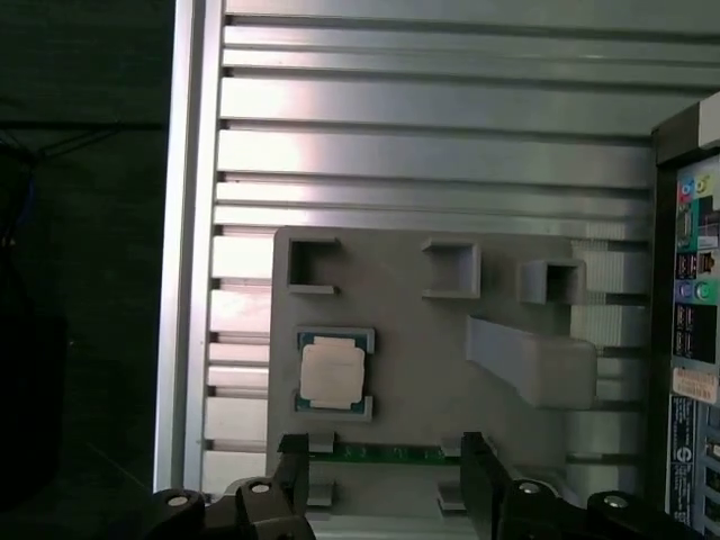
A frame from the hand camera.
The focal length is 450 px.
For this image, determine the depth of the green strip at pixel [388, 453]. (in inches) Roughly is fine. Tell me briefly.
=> The distance between the lens and the green strip at pixel [388, 453] is 12in.
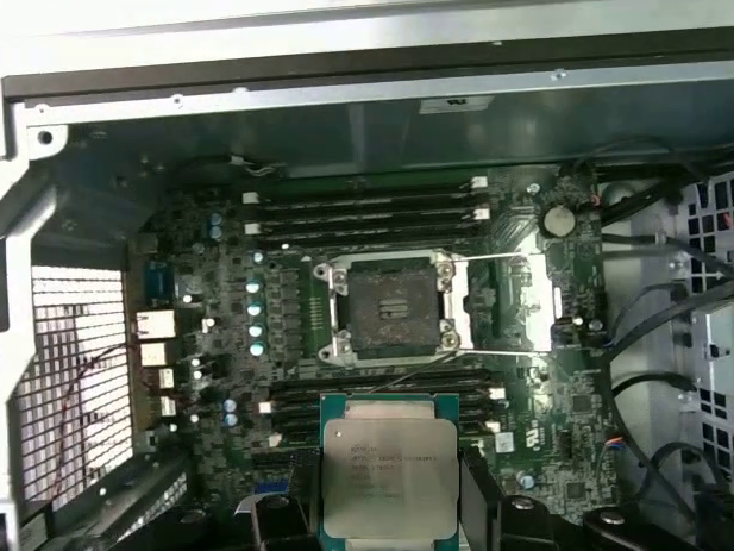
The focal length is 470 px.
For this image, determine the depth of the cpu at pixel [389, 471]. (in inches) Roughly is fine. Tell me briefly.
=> The distance between the lens and the cpu at pixel [389, 471] is 6in.
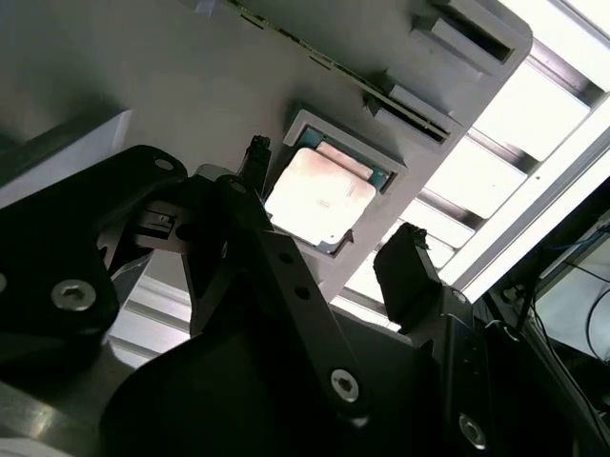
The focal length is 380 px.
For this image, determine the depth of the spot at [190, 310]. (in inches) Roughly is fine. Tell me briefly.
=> The distance between the lens and the spot at [190, 310] is 10in.
